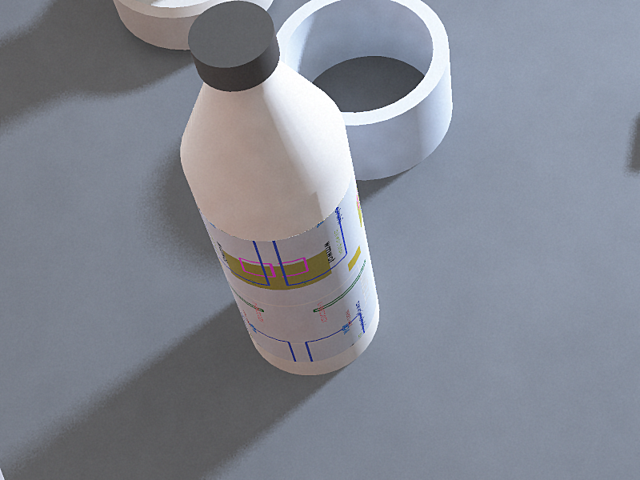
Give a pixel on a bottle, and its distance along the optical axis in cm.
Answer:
(278, 195), 43.9 cm

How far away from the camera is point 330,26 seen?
0.64m

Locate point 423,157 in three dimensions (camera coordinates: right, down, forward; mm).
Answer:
(54, -43, 619)

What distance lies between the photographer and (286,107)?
42.5cm

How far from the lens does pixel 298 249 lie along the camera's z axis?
468 millimetres

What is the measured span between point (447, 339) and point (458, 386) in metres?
0.03

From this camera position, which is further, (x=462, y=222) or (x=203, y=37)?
(x=462, y=222)

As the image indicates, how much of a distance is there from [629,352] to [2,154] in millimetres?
354

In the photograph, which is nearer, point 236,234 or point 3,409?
point 236,234

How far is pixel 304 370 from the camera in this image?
0.56 meters

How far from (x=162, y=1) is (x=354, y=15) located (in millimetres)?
109

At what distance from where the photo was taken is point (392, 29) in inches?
25.10

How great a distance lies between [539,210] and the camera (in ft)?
1.95

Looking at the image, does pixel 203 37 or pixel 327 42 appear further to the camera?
pixel 327 42

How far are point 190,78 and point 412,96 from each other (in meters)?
0.15

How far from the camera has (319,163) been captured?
44.1cm

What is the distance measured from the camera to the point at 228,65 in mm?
398

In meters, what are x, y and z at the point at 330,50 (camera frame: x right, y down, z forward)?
(0.006, -0.104, 0.651)
